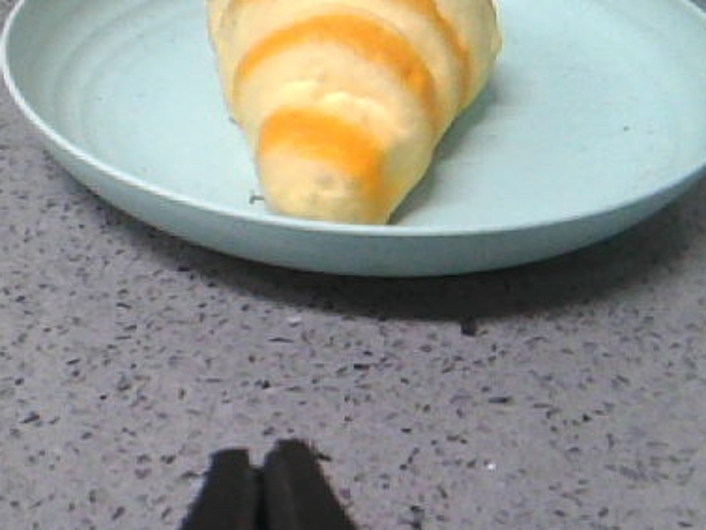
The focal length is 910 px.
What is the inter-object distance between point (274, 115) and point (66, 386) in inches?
3.22

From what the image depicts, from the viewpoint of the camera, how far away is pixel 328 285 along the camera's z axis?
0.210m

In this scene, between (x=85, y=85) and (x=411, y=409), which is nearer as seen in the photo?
(x=411, y=409)

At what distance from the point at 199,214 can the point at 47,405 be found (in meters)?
0.048

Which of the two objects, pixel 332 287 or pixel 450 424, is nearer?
pixel 450 424

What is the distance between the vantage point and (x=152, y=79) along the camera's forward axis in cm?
27.6

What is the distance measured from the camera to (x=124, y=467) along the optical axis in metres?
0.164

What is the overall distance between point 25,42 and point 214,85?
2.21 inches

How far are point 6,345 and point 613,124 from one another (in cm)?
17.8

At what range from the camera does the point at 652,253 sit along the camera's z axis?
22.8 centimetres

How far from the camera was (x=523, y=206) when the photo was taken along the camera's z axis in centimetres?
23.5

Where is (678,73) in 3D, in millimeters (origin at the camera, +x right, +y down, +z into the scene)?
(92, -54, 272)

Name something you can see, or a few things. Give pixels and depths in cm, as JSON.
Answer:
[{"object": "plate", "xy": [600, 117], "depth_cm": 27.3}]

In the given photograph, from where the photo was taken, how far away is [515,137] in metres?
0.262

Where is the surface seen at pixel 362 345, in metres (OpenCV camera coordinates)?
(0.002, 0.017, 0.195)

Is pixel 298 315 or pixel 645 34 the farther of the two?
pixel 645 34

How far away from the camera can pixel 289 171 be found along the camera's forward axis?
206mm

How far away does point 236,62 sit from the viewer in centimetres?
24.1
